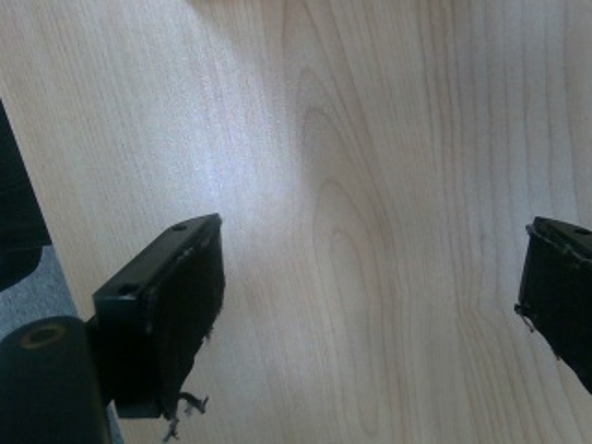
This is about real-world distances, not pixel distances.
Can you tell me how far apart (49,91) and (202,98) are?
2.48 inches

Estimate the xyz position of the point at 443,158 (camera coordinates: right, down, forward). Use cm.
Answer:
(6.0, -2.6, 16.0)

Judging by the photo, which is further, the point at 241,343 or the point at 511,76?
the point at 241,343

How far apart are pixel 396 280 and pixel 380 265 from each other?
0.033 ft

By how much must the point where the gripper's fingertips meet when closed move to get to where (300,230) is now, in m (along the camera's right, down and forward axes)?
(-0.017, -0.003, 0.063)

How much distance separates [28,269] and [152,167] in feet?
1.178

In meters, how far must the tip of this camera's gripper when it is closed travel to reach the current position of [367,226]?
0.060

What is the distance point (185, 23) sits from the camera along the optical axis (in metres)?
0.160

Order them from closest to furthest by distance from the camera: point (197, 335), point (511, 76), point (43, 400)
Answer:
point (43, 400), point (197, 335), point (511, 76)

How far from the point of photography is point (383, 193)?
0.166 m

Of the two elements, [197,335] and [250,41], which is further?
[250,41]

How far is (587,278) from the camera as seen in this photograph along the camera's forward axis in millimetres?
73

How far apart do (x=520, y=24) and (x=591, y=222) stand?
87 millimetres

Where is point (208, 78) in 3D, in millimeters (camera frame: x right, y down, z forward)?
(-35, -57, 164)

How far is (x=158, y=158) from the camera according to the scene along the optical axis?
0.569 ft

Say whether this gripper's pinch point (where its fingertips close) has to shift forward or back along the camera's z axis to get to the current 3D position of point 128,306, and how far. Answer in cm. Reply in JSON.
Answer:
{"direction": "back", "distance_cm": 4.5}

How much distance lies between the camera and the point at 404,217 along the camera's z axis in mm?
168

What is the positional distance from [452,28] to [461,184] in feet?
0.199

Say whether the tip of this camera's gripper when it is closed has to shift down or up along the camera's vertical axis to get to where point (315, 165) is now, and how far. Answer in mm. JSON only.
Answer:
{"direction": "up", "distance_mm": 30}

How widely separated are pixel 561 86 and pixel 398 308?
0.113 m

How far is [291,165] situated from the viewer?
168 millimetres

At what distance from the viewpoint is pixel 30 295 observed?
0.894 m

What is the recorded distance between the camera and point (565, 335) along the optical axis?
0.080 m

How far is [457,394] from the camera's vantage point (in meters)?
0.184

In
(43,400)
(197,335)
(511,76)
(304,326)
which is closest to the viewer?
(43,400)

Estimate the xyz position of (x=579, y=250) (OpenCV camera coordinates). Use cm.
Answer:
(5.8, 0.6, 7.7)

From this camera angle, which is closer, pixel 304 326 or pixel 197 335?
pixel 197 335
